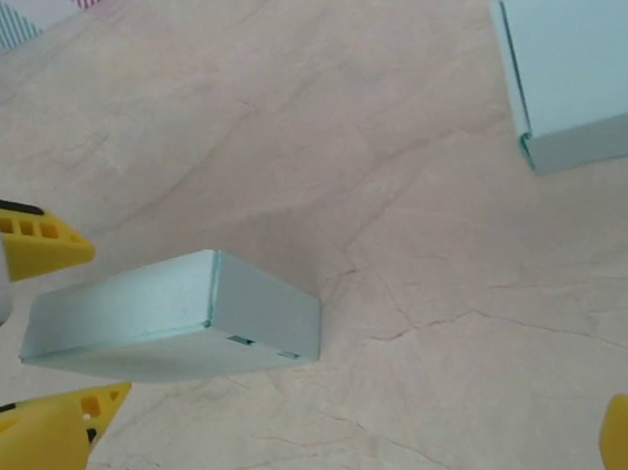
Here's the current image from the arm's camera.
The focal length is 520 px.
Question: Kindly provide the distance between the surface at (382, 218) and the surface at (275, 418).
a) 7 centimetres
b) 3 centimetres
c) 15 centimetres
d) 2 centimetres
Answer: c)

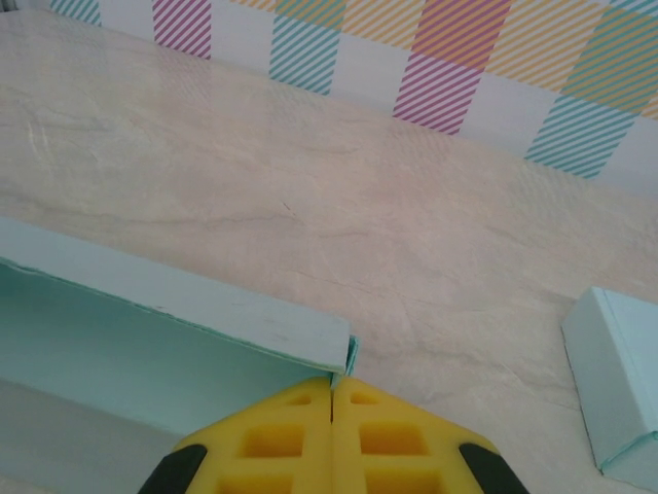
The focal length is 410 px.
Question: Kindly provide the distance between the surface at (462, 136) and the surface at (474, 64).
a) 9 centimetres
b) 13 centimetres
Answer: a)

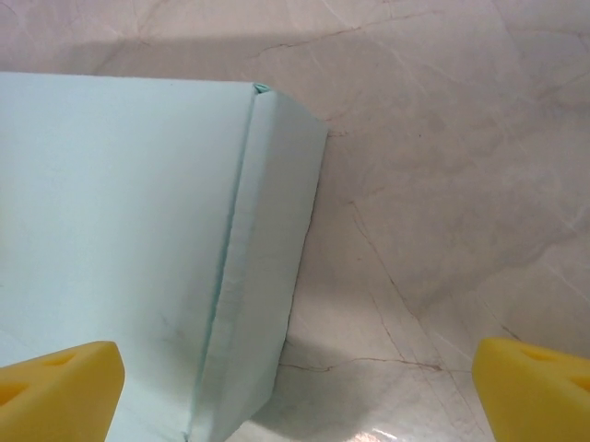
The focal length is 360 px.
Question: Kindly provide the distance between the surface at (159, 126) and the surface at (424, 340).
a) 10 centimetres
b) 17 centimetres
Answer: a)

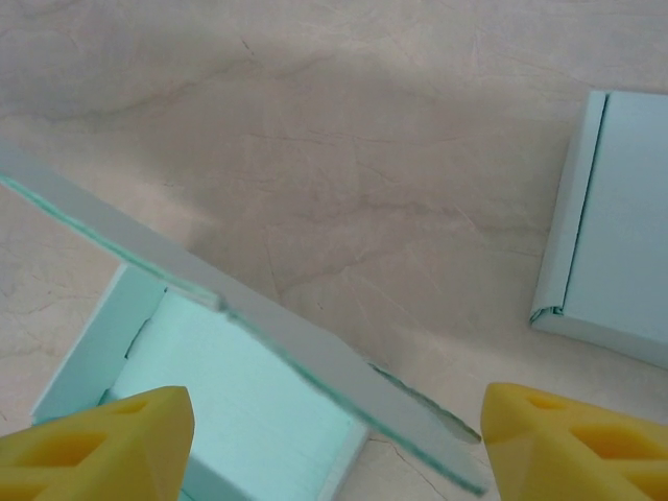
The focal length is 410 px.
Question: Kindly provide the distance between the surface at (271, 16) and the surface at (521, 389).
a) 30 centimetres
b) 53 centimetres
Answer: a)

